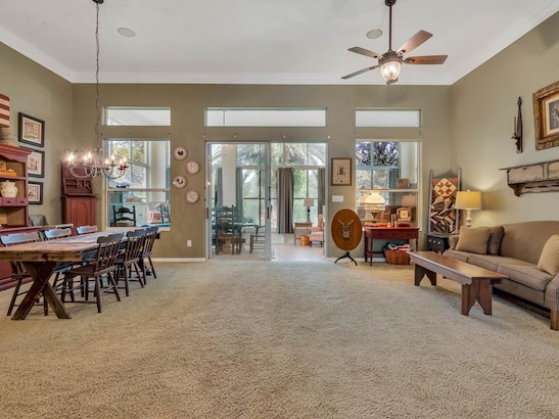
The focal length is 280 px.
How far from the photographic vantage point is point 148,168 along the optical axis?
19.8 feet

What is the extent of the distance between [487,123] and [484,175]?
2.87ft

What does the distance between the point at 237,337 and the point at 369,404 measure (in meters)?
1.23

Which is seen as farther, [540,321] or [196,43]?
[196,43]

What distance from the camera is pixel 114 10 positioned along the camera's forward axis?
384cm

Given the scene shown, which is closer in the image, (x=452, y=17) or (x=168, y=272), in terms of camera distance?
(x=452, y=17)

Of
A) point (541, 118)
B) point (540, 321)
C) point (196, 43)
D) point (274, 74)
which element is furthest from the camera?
point (274, 74)

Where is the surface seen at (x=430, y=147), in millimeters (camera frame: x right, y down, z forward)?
(3115, -1271, 5746)

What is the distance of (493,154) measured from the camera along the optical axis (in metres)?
4.59

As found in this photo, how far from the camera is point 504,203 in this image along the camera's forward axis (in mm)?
4349

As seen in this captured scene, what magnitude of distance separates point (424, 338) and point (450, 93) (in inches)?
208

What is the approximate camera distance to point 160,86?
19.1 ft

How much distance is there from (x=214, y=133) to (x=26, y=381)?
4798 mm

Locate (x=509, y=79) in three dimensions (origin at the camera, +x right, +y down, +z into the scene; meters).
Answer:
(3.52, -1.99, 4.24)

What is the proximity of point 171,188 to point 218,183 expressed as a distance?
3.12 feet

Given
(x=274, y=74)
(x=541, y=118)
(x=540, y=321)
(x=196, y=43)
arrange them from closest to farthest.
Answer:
(x=540, y=321), (x=541, y=118), (x=196, y=43), (x=274, y=74)

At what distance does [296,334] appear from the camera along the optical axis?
252 centimetres

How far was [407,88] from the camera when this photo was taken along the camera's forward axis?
18.7ft

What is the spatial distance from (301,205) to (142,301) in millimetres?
6689

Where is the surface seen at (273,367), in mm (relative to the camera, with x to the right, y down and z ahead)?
(-42, 1123, 2013)

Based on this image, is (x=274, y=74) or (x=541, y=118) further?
(x=274, y=74)

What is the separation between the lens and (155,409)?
1615 millimetres

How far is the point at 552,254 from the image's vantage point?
281cm
